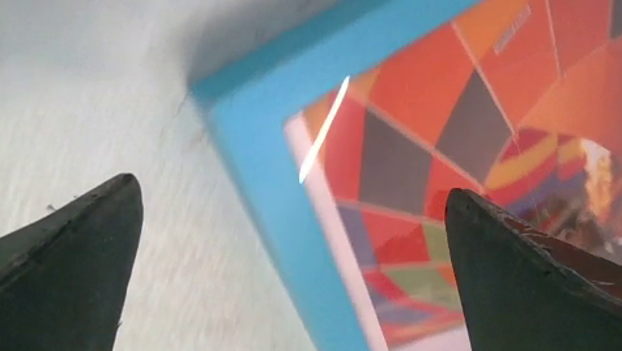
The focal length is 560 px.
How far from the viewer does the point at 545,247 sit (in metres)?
0.102

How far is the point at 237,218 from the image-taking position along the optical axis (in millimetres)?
222

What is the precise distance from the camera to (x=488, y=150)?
272 mm

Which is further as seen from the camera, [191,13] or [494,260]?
[191,13]

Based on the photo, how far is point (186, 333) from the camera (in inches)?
9.25

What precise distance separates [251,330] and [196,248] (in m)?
0.058

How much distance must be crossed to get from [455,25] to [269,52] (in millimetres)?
83

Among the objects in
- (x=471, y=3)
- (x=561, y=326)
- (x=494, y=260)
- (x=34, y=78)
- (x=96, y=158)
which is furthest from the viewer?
(x=471, y=3)

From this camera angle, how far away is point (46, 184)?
175 millimetres

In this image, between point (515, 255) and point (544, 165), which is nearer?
point (515, 255)

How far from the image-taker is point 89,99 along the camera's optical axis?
0.559 ft

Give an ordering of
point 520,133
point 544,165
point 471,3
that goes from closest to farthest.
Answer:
point 471,3
point 520,133
point 544,165

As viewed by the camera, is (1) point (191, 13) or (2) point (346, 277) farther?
(2) point (346, 277)

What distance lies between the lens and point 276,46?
190 mm

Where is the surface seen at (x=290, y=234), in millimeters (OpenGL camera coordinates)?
(-8, -23, -220)

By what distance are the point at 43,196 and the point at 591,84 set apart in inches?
10.43

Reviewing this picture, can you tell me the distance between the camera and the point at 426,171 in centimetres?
25.5

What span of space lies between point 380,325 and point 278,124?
0.142 meters

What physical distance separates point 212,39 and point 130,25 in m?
0.027

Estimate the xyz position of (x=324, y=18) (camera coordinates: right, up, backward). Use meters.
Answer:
(0.005, 0.055, -0.195)

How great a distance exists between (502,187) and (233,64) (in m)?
0.167

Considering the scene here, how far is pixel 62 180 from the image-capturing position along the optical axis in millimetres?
178

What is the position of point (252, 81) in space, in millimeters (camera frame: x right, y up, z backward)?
(-19, 31, -180)
